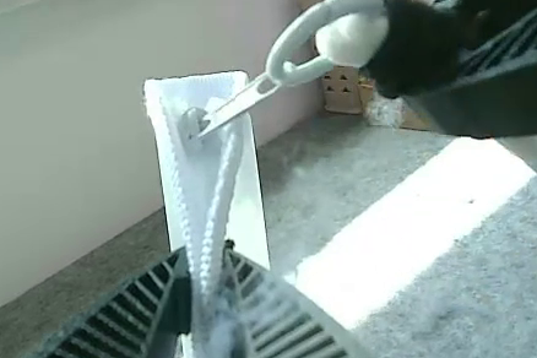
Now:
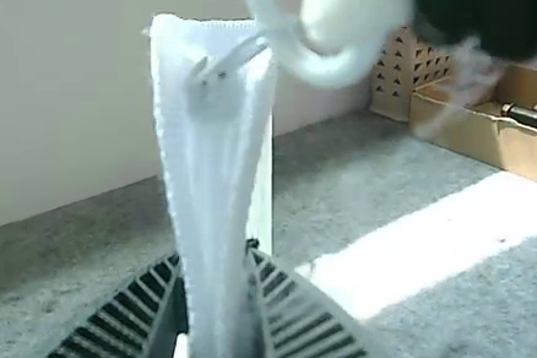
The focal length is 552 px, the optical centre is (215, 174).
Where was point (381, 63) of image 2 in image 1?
hidden
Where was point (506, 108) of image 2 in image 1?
hidden
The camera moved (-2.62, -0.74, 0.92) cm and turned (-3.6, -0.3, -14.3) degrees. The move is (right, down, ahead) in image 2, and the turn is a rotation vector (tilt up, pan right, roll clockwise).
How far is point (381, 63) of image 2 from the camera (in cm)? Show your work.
Same point in image 1: hidden, so can't triangulate
Depth by eye: about 64.8 cm
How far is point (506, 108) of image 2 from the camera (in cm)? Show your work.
Same point in image 1: hidden, so can't triangulate
Depth by eye: about 59.9 cm
